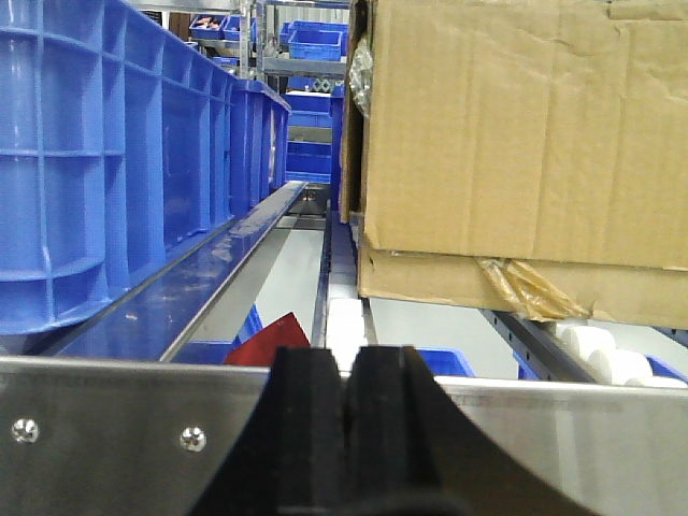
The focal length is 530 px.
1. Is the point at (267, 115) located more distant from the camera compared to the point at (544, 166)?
Yep.
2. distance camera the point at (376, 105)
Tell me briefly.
32.3 cm.
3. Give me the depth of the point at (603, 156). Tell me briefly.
31.3 cm from the camera.
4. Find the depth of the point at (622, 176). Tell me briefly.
Estimated at 31.3 cm.
